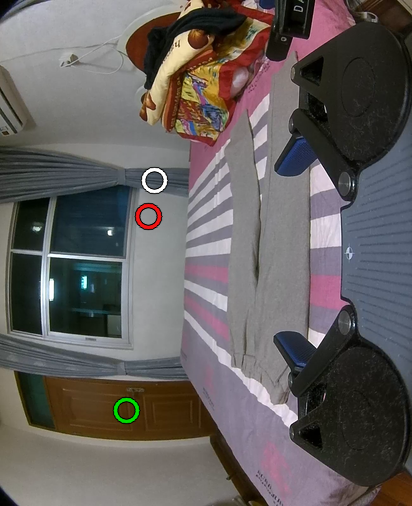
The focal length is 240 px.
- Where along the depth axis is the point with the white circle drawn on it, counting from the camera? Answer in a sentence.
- Relative to the camera, the point with the white circle drawn on it sits at a depth of 2.17m.
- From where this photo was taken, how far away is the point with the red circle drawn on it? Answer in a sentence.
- Measured from the camera, the point with the red circle drawn on it is 2.21m away.
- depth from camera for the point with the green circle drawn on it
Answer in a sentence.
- The point with the green circle drawn on it appears at a camera distance of 1.81m.
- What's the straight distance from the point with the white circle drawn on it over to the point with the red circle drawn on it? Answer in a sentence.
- The estimated distance from the point with the red circle drawn on it to the point with the white circle drawn on it is 0.35m.
